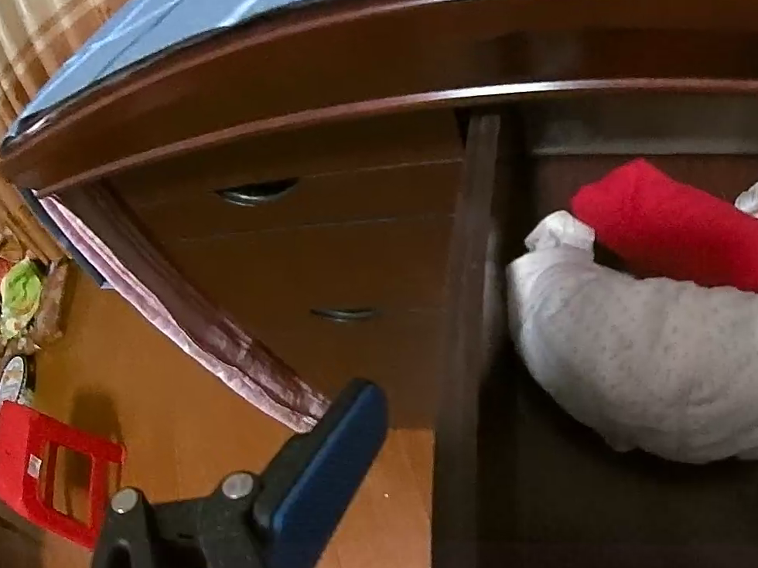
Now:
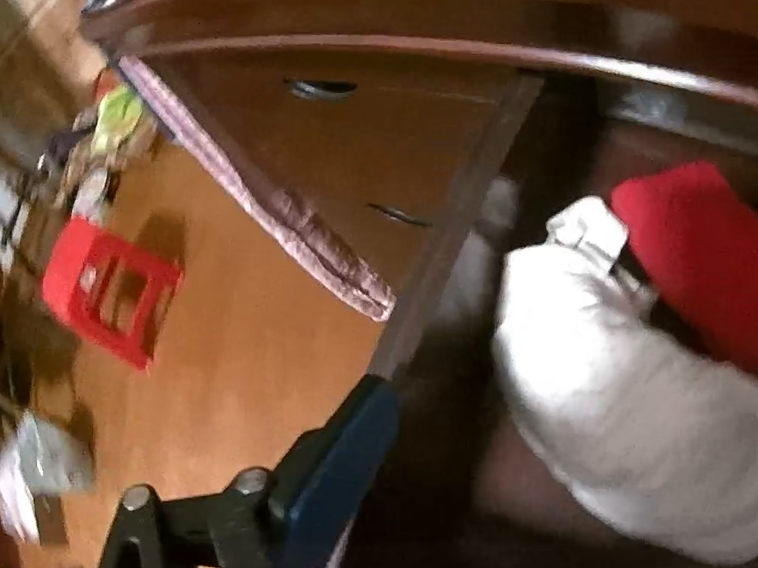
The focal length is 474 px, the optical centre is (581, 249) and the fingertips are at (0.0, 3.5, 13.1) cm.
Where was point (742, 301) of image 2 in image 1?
[706, 248]
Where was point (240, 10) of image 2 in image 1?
[197, 104]
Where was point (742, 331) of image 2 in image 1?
[716, 271]
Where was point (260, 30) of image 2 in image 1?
[216, 124]
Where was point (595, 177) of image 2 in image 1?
[541, 203]
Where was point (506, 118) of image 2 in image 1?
[480, 150]
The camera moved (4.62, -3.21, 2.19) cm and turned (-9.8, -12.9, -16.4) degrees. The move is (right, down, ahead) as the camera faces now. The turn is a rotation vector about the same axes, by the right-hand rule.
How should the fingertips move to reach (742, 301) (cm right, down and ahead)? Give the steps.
In image 1: (706, 248)
Lens distortion: small
With the camera's turn undone = (706, 248) rotated by (9.8, 12.9, 16.4) degrees = (837, 219)
Parallax in x = 837 − 742 = 95 px
Pixels from centre = 837 − 581 = 256 px
Depth = (focal length × move right − pixels from centre × move ahead) / parallax = (474 × 4.62 − 256 × 2.19) / 95 = (2189.88 − 560.64) / 95 = 1629.24 / 95 = 17.1 cm
Right of the camera ≈ 6.1 cm
Down from the camera ≈ 1.9 cm
From the fingertips = (right, down, depth) − fingertips = (6.1, 1.9, 17.1) − (0.0, 3.5, 13.1) = (6.1, -1.6, 4.0) cm
If I closed now, would that point be between the fingertips? no
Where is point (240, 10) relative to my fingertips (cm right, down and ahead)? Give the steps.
In image 1: (197, 104)
Lens distortion: too large to triangulate
Depth ≈ 16.0 cm
Right of the camera ≈ -16.3 cm
Down from the camera ≈ -11.4 cm
From the fingertips = (right, down, depth) − fingertips = (-16.3, -11.4, 16.0) − (0.0, 3.5, 13.1) = (-16.3, -14.9, 2.9) cm
If I closed now, would that point be between the fingertips? no
